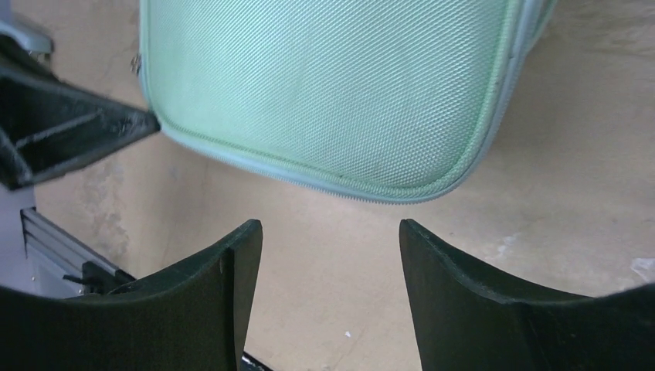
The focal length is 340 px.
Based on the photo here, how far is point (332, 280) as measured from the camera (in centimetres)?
30.2

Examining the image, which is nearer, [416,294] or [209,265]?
[209,265]

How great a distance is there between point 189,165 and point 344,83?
0.850 ft

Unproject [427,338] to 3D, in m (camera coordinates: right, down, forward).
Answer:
(0.030, 0.047, 0.107)

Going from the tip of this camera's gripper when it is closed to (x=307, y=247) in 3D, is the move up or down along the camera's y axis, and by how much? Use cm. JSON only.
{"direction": "down", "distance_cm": 3.6}

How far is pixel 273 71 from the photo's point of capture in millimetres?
167

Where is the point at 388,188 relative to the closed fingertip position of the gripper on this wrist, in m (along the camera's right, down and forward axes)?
(0.027, -0.017, 0.006)

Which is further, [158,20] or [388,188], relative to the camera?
[158,20]

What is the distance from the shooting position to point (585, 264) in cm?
20.6

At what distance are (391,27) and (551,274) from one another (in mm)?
187

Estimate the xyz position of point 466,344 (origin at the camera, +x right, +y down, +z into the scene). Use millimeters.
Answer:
(30, 35, 75)

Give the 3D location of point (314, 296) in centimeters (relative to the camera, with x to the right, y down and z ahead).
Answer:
(-1.8, 9.9, 31.5)

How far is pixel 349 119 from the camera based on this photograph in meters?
0.156

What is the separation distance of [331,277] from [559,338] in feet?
0.853

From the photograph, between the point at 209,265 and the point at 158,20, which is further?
the point at 158,20

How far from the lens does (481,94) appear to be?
132mm

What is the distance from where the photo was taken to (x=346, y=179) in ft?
0.538

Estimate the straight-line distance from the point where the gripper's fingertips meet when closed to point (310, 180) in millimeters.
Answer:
34

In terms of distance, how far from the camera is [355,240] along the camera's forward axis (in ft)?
0.921

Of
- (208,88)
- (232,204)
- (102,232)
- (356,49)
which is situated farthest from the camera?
(102,232)

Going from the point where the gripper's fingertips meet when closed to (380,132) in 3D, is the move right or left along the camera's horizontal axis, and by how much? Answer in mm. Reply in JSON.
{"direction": "right", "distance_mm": 23}

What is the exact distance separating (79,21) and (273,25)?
14.86 inches

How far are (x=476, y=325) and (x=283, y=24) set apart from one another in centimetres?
14.9

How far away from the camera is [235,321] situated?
0.353 ft

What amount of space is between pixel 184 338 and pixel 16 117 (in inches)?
8.90

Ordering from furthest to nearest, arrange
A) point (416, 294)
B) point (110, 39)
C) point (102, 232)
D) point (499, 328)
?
1. point (102, 232)
2. point (110, 39)
3. point (416, 294)
4. point (499, 328)

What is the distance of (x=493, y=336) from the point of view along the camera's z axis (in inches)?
2.49
